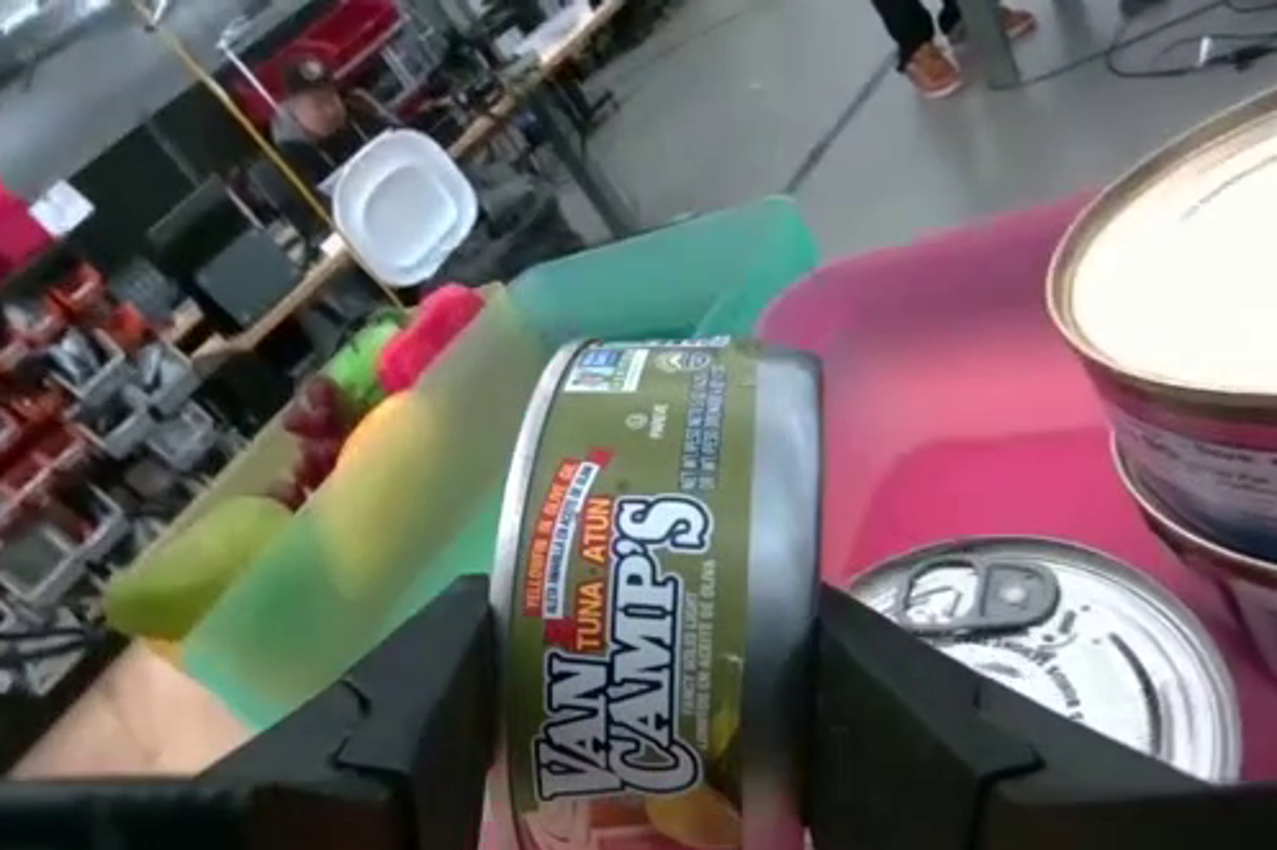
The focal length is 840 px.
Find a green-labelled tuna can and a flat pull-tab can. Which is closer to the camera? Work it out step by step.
Green-labelled tuna can: at (648, 591), depth ~ 8.6 cm
Flat pull-tab can: at (1044, 640), depth ~ 15.5 cm
Depths: 8.6 < 15.5
Answer: green-labelled tuna can
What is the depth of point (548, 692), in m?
0.087
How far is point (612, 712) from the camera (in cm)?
8.6
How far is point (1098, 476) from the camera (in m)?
0.217
